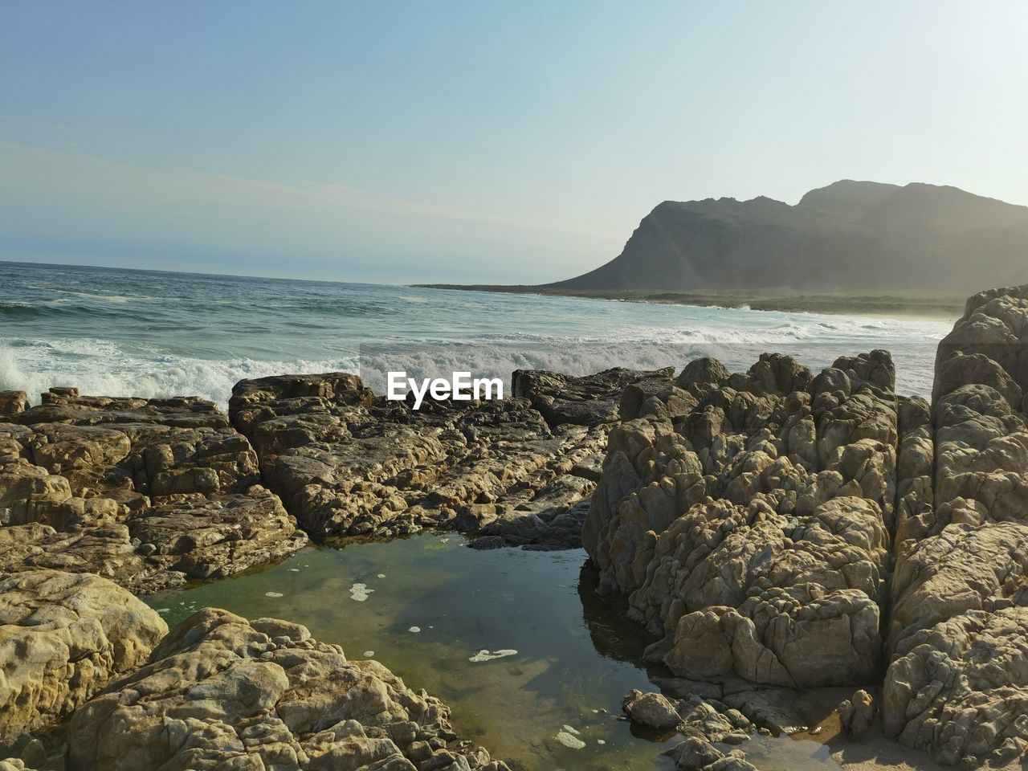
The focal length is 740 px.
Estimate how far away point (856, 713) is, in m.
5.70
